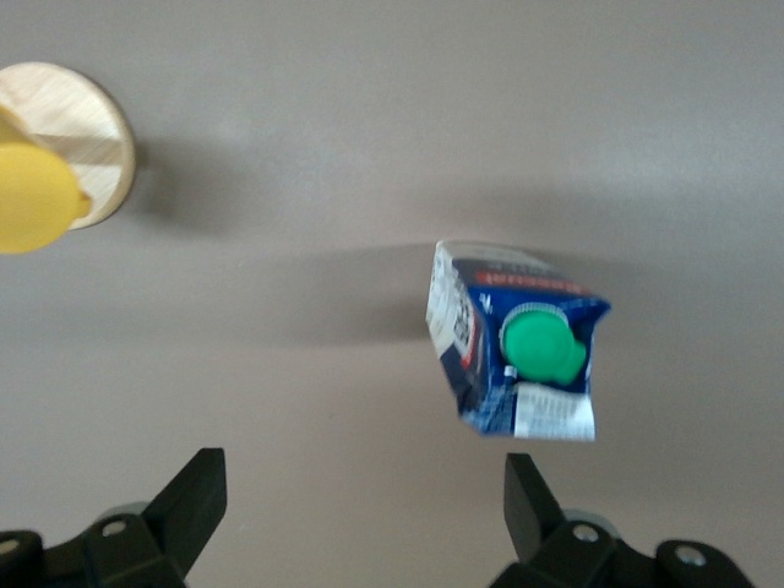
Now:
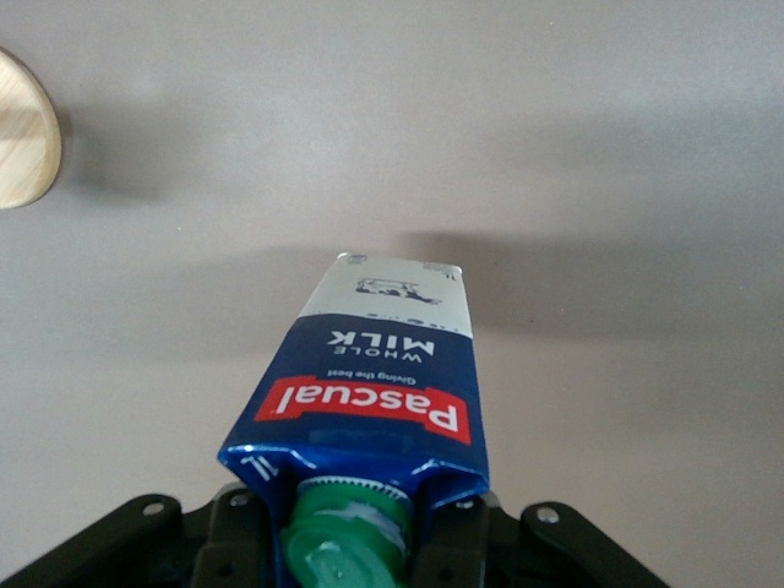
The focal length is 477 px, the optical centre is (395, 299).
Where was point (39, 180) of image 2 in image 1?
[108, 204]
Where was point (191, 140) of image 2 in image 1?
[266, 183]
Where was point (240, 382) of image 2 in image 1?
[276, 417]
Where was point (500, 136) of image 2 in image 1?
[548, 209]
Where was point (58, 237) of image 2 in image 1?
[110, 261]
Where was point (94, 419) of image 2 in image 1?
[111, 448]
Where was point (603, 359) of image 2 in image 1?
[617, 410]
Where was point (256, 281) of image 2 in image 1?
[308, 319]
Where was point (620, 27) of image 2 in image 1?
[653, 133]
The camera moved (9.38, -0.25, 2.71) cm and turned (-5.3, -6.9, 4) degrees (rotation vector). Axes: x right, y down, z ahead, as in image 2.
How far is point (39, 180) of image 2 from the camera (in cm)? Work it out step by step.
Match in image 1: (108, 204)
Lens distortion: small
Corrected for the turn = (108, 204) rotated by (5.3, 6.9, -4) degrees = (169, 182)
Parallax in x = 169 - 39 = 130 px
Pixels from centre = 169 - 395 = -226 px
Depth = (focal length × move right - pixels from centre × move ahead) / parallax = (477 × 9.38 - (-226) × 2.71) / 130 = (4474.26 - (-612.46)) / 130 = 5086.72 / 130 = 39.1 cm
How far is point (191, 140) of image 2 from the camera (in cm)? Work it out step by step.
Match in image 1: (266, 183)
Lens distortion: small
Corrected for the turn = (266, 183) rotated by (5.3, 6.9, -4) degrees = (314, 146)
Parallax in x = 314 - 191 = 123 px
Pixels from centre = 314 - 395 = -81 px
Depth = (focal length × move right - pixels from centre × move ahead) / parallax = (477 × 9.38 - (-81) × 2.71) / 123 = (4474.26 - (-219.51)) / 123 = 4693.77 / 123 = 38.2 cm
